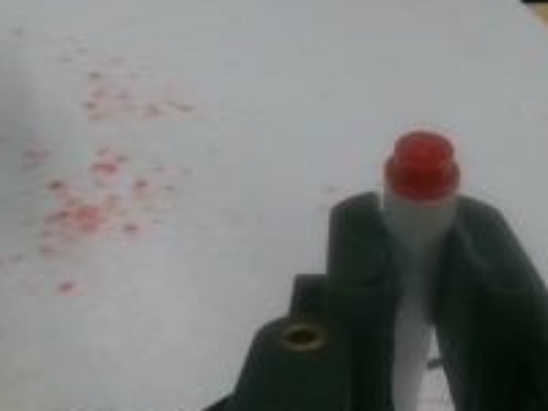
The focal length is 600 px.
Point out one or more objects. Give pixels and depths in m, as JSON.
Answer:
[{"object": "marker", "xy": [415, 258], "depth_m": 0.091}]

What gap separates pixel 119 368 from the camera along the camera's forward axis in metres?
0.187

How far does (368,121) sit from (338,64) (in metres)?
0.053

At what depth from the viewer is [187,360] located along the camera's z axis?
0.191 metres

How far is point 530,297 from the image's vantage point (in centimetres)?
7.2

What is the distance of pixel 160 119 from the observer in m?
0.279

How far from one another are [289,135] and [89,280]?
0.114 meters

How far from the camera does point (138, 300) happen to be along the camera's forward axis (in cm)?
20.7

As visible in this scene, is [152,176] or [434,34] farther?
[434,34]

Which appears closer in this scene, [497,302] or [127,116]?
[497,302]

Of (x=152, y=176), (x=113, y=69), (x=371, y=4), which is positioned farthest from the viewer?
(x=371, y=4)

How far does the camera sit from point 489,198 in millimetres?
263

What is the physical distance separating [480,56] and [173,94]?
0.193 m

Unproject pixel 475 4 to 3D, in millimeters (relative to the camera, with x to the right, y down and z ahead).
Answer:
(145, -145, 416)

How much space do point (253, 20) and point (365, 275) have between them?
0.986 ft

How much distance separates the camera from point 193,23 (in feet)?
1.133

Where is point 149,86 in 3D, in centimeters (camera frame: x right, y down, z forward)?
(-5.7, -5.6, 29.6)

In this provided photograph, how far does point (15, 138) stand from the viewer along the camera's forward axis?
26.0cm
